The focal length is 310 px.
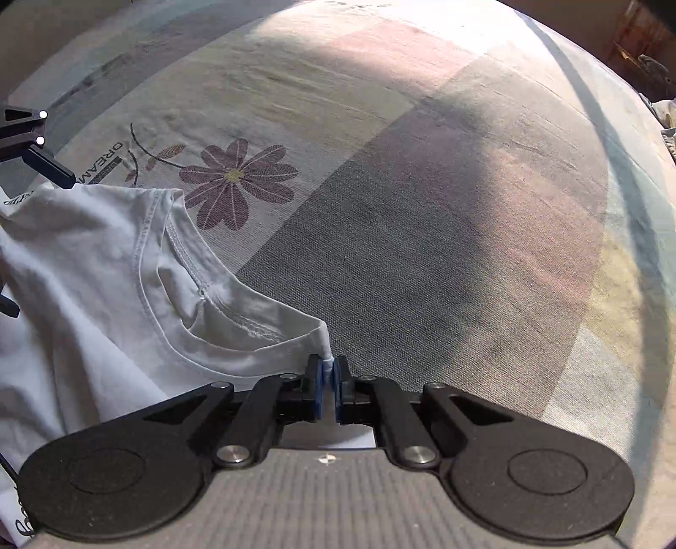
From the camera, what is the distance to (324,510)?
44mm

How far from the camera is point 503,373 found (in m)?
0.191

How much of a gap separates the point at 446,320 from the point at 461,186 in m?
0.123

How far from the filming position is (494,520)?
0.120ft

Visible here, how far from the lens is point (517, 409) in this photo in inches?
7.12

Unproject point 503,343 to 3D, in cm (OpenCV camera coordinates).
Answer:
(12.6, 3.8, 19.8)

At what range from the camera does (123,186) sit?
257mm

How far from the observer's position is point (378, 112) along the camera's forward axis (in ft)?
0.916

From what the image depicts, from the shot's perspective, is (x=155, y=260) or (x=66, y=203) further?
(x=66, y=203)

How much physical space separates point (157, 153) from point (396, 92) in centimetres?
26.4

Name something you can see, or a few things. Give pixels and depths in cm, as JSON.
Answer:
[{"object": "shirt", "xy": [85, 253], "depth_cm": 20.2}]

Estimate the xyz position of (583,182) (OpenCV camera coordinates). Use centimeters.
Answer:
(29.2, -12.3, 25.6)

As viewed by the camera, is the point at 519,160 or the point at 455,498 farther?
the point at 519,160

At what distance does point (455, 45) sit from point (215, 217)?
1.504ft

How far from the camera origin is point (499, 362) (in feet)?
0.636

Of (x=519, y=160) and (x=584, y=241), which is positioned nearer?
(x=584, y=241)

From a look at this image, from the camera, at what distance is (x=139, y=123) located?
0.946 feet

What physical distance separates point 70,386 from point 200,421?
0.607 feet
